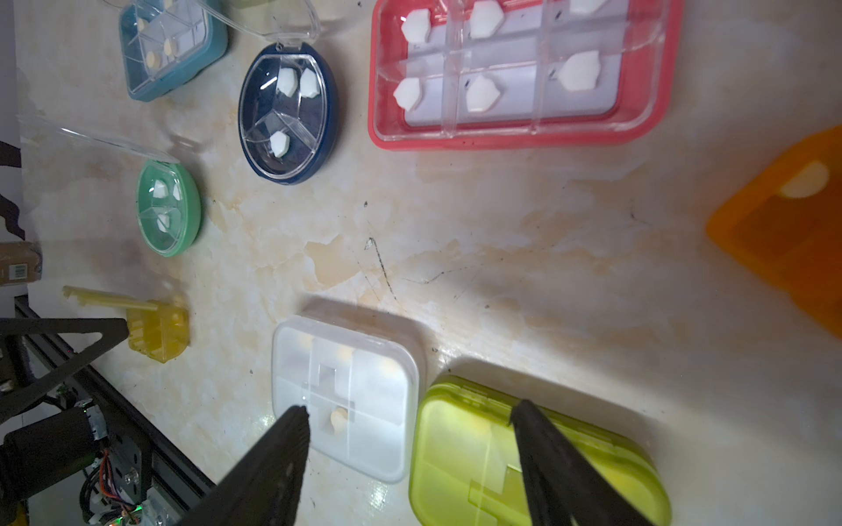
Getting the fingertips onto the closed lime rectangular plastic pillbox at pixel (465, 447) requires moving 2 cm to the right, 5 cm down and 2 cm forward.
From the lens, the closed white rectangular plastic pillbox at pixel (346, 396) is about 16 cm away.
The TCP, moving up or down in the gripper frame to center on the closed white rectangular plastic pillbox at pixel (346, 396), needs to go 5 cm down.
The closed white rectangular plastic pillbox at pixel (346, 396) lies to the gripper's left.
